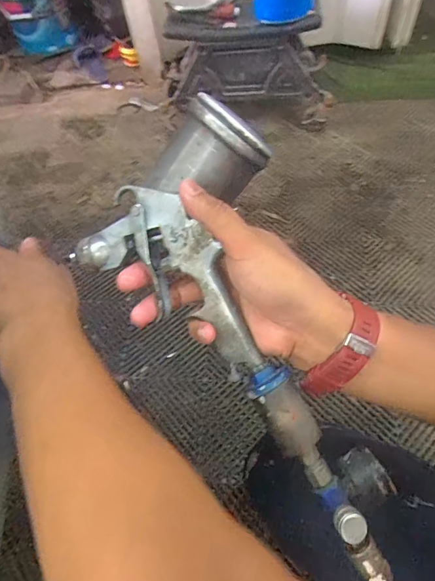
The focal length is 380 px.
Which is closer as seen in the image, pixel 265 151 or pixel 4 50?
pixel 265 151

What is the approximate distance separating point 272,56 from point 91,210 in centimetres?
72.4

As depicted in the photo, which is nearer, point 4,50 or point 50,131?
point 50,131

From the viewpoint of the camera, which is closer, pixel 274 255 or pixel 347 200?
pixel 274 255

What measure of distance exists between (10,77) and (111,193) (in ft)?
3.005

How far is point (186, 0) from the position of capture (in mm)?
1172

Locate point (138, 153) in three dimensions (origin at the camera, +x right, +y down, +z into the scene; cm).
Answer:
(-27.7, -48.2, 134.5)

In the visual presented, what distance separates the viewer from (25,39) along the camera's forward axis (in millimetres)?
1566

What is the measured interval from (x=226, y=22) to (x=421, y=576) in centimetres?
127.4

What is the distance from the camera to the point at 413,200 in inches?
44.43

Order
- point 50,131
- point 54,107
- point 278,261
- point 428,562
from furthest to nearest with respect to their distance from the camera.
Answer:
1. point 54,107
2. point 50,131
3. point 428,562
4. point 278,261

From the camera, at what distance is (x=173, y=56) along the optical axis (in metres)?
1.407

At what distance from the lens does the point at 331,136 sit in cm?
131.3

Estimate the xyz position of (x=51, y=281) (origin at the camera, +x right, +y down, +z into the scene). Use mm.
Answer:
(-148, -8, 343)

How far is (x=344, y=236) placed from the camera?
104.9cm

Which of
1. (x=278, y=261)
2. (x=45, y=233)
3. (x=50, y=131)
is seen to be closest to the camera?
(x=278, y=261)

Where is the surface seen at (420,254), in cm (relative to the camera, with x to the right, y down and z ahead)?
(55.4, -9.9, 104.1)

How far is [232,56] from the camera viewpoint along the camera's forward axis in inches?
45.41

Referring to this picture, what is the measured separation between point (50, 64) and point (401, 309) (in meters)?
1.653

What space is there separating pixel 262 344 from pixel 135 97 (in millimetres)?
1536

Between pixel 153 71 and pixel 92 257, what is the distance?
1.382 m

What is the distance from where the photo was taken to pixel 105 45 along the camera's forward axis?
1538 millimetres

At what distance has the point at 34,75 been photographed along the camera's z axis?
1618mm
